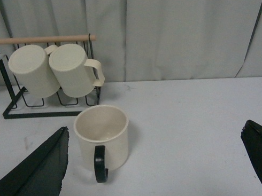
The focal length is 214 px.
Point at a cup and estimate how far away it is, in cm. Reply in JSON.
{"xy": [101, 133], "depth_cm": 44.0}
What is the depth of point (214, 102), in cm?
54.6
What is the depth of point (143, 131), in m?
0.463
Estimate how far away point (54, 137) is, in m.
0.090
